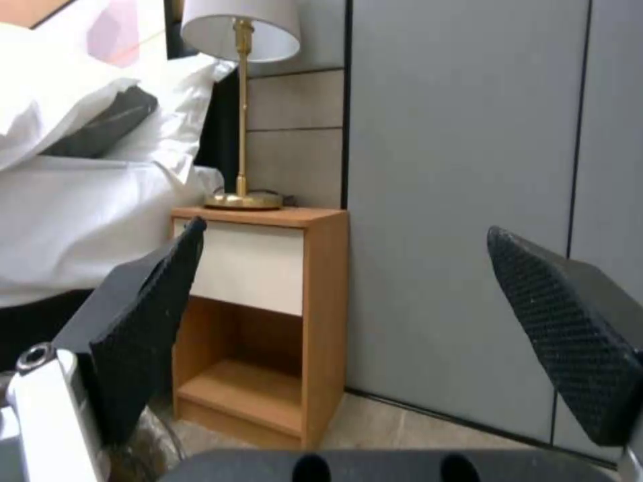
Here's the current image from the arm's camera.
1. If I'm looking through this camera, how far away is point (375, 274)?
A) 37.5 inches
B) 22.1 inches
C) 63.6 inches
A
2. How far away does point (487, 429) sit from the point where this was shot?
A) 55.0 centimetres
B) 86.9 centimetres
B
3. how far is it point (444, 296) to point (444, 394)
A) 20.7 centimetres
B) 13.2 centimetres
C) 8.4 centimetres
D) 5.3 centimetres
A
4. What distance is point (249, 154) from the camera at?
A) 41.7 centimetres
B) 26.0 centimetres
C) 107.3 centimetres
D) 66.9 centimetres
C
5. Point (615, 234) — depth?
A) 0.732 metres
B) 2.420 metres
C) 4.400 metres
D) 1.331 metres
A
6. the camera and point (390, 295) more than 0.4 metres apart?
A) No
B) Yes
B
